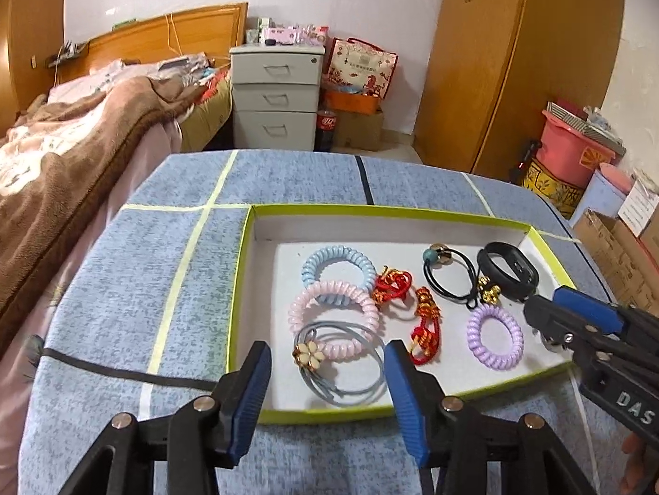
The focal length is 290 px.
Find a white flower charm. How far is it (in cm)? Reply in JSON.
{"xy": [308, 357], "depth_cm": 14.7}
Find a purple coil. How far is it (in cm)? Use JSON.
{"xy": [496, 362], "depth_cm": 16.8}
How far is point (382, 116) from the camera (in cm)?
139.8
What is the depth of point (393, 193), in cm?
29.9
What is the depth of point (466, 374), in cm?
16.6
